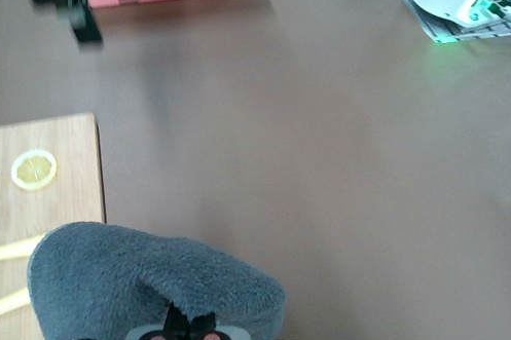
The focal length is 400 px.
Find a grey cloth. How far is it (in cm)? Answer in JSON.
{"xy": [103, 279], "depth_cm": 15.3}
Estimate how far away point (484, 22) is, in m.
0.771
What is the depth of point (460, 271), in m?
0.508
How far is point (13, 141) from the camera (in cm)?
59.5
